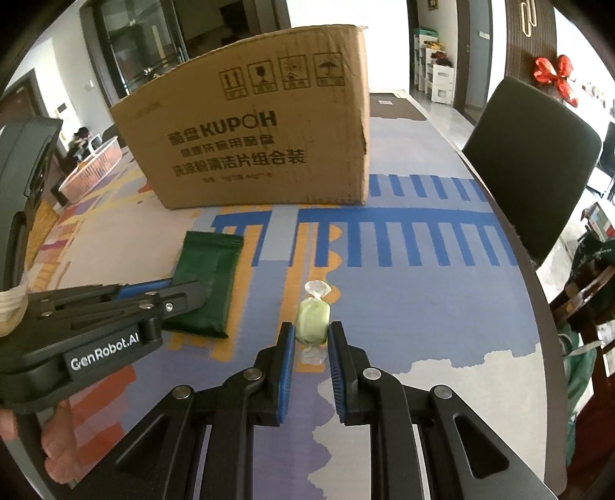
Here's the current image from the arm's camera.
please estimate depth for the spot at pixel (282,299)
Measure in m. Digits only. 0.159
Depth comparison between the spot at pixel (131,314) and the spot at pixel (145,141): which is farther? spot at pixel (145,141)
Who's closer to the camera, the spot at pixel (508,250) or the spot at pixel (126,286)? spot at pixel (126,286)
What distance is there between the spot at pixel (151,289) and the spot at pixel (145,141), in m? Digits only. 0.144
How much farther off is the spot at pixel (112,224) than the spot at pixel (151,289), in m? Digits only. 0.136
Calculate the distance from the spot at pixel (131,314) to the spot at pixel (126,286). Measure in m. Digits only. 0.070
